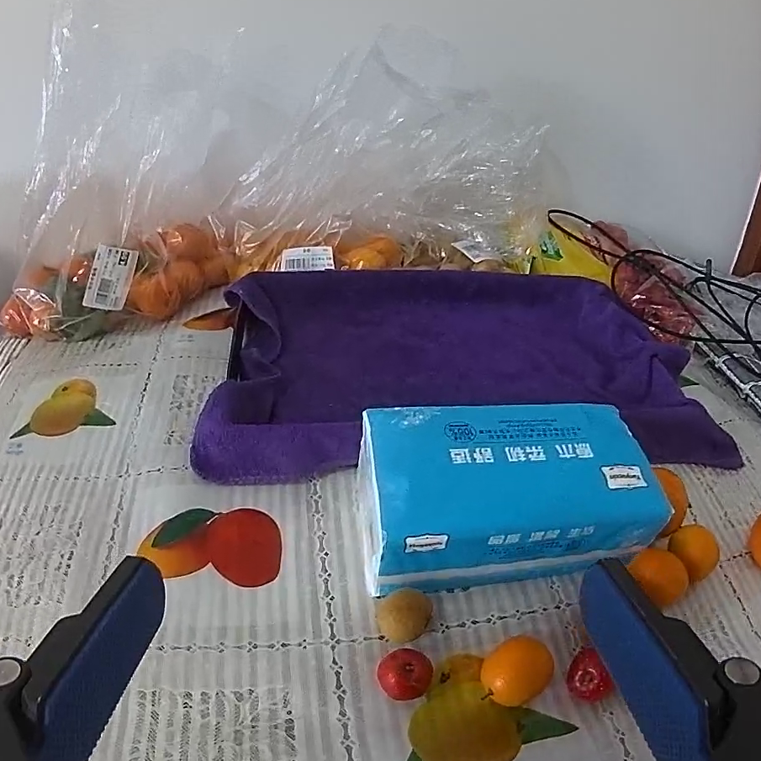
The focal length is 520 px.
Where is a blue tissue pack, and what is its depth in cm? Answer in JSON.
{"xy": [467, 494], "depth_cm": 23.3}
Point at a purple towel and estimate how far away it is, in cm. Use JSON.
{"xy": [332, 346], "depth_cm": 41.4}
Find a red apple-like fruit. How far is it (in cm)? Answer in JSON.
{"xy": [403, 673], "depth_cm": 20.6}
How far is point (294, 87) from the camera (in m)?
0.436
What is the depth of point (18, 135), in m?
0.400
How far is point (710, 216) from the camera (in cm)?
59.2
